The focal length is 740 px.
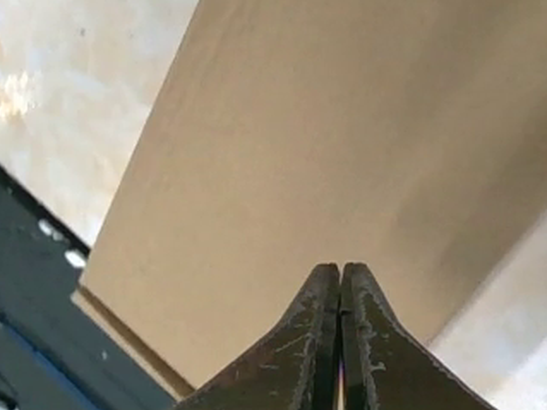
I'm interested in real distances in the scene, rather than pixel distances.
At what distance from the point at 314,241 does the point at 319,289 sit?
52mm

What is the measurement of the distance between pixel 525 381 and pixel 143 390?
0.162 meters

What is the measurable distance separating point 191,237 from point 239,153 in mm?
29

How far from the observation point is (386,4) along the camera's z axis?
0.149m

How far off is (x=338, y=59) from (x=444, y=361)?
0.118m

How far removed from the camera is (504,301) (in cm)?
21.5

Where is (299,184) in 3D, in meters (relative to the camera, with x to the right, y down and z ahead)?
(0.007, -0.005, 0.175)

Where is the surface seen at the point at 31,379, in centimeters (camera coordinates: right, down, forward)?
(-10.5, 7.7, 34.5)

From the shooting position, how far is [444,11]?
0.143 m

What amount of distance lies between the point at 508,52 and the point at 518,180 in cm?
2.7

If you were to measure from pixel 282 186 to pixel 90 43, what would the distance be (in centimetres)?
12.4

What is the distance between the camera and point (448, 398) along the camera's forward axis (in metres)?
0.082

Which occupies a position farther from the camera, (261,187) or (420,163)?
(261,187)

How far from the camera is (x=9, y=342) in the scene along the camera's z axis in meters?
0.346

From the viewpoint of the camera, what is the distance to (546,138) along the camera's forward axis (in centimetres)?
14.1

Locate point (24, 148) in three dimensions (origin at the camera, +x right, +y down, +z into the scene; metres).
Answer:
(-0.097, -0.023, 0.306)

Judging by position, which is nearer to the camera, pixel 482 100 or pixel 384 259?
pixel 482 100

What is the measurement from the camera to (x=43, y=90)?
0.289 meters

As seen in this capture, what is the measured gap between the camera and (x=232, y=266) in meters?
0.193

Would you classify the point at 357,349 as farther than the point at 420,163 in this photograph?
No

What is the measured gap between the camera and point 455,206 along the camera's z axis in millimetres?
156

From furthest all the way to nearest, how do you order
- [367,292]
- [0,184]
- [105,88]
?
[0,184]
[105,88]
[367,292]

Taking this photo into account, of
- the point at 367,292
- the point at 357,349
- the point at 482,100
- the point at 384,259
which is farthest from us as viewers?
the point at 384,259
